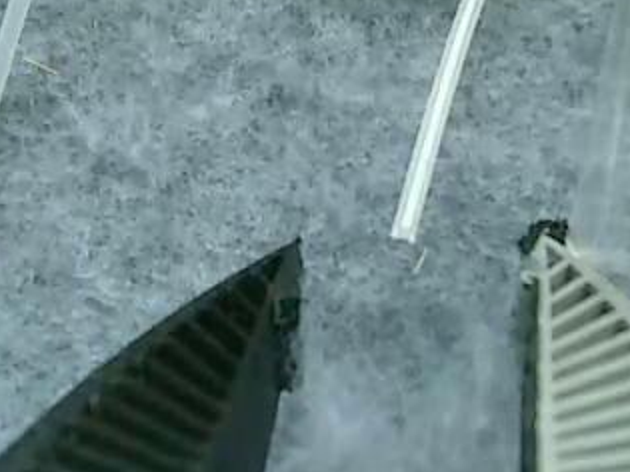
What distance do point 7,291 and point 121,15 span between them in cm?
4.7

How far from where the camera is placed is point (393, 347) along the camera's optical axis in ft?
0.447

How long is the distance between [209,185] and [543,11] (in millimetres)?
57

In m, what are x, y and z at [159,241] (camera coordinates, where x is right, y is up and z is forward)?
(-0.024, -0.001, 0.142)

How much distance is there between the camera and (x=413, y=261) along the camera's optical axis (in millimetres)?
135

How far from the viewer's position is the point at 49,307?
0.145 metres

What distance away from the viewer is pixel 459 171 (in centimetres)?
13.3

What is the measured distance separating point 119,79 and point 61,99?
0.033 feet

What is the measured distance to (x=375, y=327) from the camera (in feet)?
0.448

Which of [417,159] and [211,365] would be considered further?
[417,159]

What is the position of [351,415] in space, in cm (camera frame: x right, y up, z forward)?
(0.5, -2.6, 13.8)

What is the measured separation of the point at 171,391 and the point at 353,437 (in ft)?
0.138

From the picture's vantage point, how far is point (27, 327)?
14.6cm

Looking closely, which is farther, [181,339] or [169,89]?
[169,89]

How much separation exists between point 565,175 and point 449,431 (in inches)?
1.61

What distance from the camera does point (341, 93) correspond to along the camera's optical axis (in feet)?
0.444

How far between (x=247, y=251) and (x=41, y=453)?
0.053 meters

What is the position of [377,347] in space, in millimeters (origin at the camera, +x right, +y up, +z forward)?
(9, -16, 137)

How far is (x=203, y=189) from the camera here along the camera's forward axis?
0.140 meters

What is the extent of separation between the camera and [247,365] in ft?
0.358
